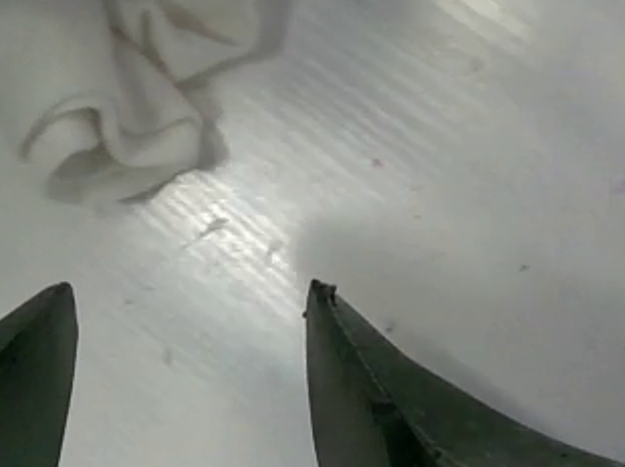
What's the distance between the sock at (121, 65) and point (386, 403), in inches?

5.8in

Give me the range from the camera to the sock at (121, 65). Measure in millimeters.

210mm

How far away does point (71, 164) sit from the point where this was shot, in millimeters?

212mm

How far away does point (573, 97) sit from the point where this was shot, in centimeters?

19.3cm

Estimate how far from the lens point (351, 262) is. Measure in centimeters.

21.0cm

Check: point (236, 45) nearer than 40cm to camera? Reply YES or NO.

YES

